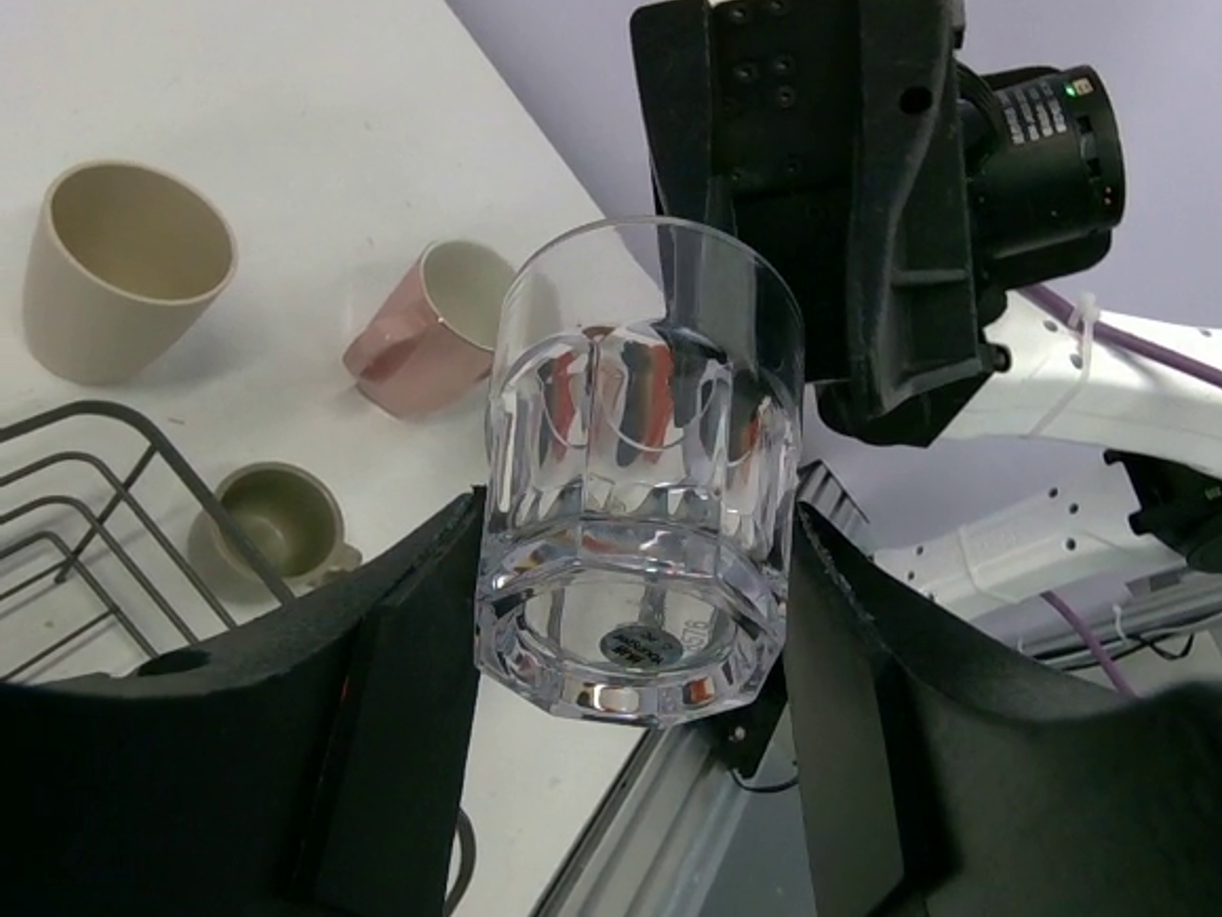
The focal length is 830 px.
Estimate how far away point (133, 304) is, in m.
0.364
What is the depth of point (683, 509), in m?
0.117
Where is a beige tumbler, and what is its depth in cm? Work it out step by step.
Pixel: (133, 254)
Edge pixels: (98, 382), (155, 172)
Span in the image = sqrt((155 - 98)^2 + (382 - 172)^2) = 218 px
True span: about 11.2 cm
Depth = focal length * true span / span in the image = 830 * 11.2 / 218 = 42.6 cm
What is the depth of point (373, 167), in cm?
64.6
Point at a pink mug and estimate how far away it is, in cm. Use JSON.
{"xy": [424, 353], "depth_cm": 49.5}
